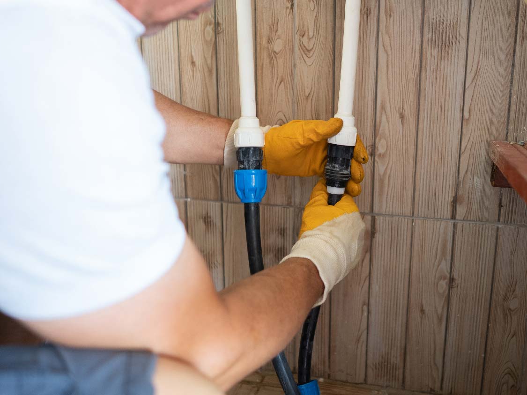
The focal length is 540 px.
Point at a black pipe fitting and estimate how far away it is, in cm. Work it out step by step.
Position in the image: (337, 168)
Edge pixels: (332, 205), (341, 145)
Span in pixels = sqrt((341 - 332)**2 + (205 - 145)**2) = 61 px
Physical span ~ 8.7 cm
Distance = focal length * physical span / span in pixels = 540 * 8.7 / 61 = 77.0 cm
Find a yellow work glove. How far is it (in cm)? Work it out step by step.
Position in the image: (302, 150)
Edge pixels: (226, 140), (367, 158)
Span in pixels = sqrt((367 - 226)**2 + (158 - 140)**2) = 142 px
Physical span ~ 21.4 cm
Distance = focal length * physical span / span in pixels = 540 * 21.4 / 142 = 81.4 cm
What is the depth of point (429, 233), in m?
0.907
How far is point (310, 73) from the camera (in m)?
0.895
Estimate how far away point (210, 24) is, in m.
0.914
